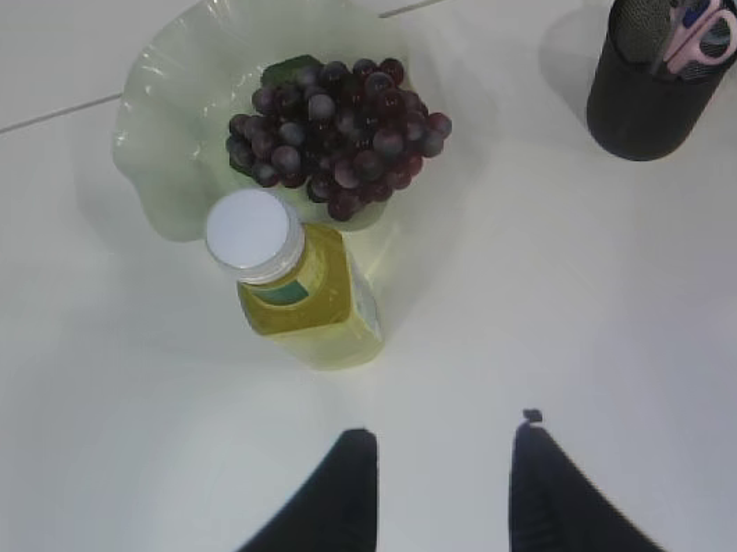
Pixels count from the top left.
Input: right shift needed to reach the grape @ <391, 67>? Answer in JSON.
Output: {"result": false}
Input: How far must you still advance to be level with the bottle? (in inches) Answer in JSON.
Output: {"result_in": 8.9}
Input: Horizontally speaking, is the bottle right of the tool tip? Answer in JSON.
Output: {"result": false}
